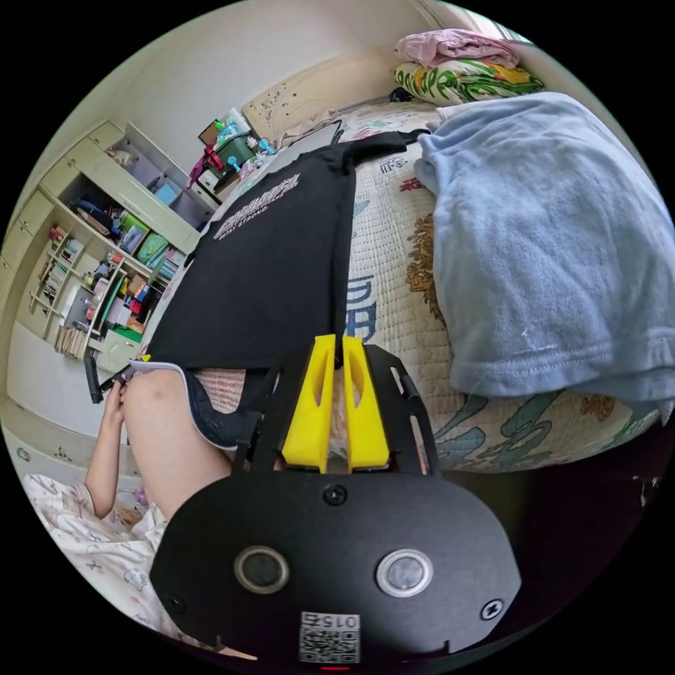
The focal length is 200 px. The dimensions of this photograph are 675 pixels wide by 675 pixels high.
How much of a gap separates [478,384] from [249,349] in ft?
1.61

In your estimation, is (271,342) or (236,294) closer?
(271,342)

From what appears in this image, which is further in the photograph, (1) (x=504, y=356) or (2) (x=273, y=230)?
(2) (x=273, y=230)

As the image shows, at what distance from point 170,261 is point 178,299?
4.41m

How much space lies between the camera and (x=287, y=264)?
53.9 centimetres

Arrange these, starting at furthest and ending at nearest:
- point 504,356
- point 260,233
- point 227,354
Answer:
point 260,233, point 227,354, point 504,356

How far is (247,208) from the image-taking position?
98.6 centimetres

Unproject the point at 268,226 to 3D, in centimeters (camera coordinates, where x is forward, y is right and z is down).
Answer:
(70.8, -27.1, -47.2)

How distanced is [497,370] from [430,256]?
0.912ft

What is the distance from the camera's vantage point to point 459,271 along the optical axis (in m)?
0.22

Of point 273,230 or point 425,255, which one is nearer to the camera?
point 425,255

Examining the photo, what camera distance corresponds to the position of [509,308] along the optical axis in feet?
0.52

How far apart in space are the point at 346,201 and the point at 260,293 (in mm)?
407

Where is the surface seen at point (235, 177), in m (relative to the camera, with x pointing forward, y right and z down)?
(2.704, -1.868, -3.113)

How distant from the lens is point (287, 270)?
52.8 cm

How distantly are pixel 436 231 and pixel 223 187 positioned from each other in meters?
4.54

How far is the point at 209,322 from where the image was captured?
2.111ft

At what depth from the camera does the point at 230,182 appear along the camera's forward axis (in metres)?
2.77

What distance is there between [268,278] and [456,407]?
562 mm

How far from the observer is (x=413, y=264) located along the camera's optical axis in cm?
37.3

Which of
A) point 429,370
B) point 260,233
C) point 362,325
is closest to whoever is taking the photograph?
point 429,370

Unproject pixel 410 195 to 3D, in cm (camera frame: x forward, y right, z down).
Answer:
(44.7, 21.4, -41.3)

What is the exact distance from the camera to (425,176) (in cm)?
37.5
